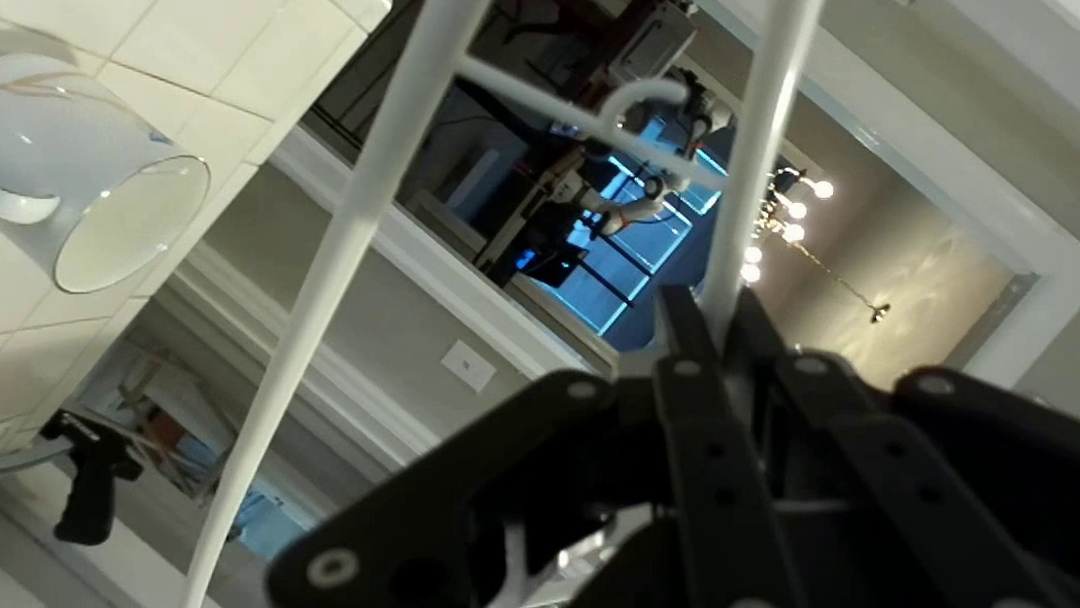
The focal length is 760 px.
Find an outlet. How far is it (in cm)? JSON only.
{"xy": [461, 359], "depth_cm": 171.1}
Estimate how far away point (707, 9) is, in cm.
175.7
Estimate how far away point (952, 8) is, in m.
1.614
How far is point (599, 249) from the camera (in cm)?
439.0
